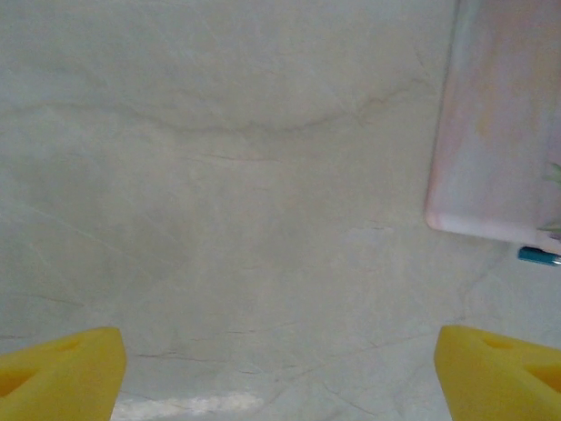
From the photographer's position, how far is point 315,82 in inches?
7.67

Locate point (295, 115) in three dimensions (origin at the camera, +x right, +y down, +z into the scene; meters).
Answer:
(0.008, -0.051, 0.191)

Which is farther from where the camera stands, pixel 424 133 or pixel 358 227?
pixel 424 133

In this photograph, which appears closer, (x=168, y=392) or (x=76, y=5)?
(x=76, y=5)

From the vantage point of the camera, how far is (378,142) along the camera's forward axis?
22.3 cm

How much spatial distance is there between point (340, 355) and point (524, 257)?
181mm

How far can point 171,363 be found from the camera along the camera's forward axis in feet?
0.554

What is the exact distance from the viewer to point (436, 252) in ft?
0.859

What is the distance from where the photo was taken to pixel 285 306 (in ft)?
0.652

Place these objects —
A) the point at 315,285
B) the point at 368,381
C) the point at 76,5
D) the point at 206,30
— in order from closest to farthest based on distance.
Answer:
the point at 76,5, the point at 206,30, the point at 315,285, the point at 368,381

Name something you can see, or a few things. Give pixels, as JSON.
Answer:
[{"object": "padlock", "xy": [542, 256]}]

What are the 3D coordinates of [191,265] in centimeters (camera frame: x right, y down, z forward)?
(-4.2, 2.6, 17.0)

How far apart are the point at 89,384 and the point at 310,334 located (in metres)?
0.149

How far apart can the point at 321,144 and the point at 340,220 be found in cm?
4.7

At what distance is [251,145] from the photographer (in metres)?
0.180

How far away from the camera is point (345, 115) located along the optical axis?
0.208 m

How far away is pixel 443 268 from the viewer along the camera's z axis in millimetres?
267

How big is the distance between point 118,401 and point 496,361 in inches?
6.13
